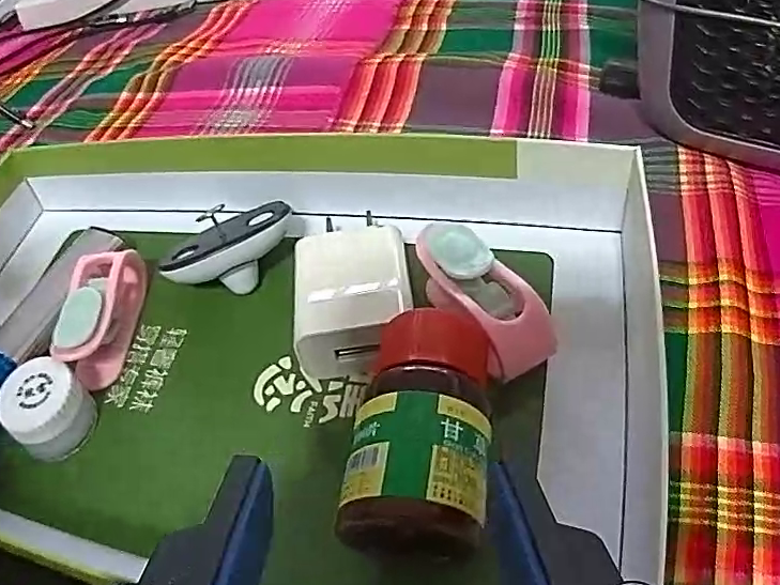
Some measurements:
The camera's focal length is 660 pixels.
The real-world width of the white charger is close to 1.3 in.
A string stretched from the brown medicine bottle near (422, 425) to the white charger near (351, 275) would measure 2.3 in.
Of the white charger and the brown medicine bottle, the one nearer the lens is the brown medicine bottle.
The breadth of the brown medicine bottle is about 1.2 in.
